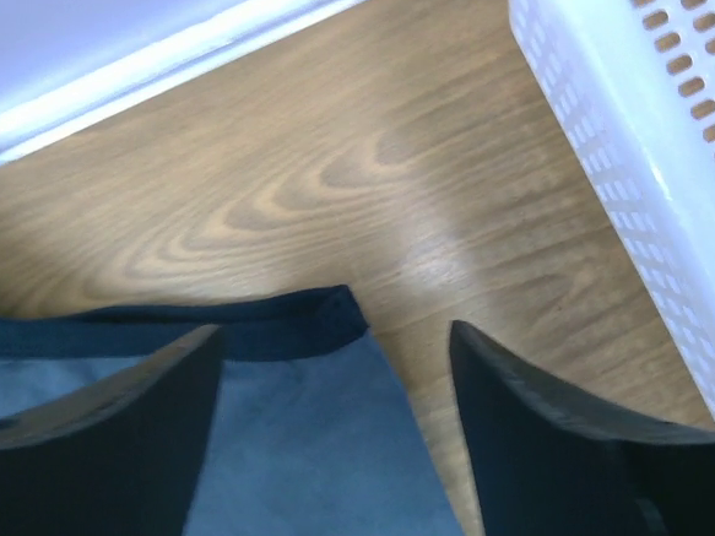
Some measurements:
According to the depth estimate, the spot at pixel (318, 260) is 19.2 centimetres from the camera.
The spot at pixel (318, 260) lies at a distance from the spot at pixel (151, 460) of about 10.8 centimetres.
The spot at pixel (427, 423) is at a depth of 19.1 centimetres.
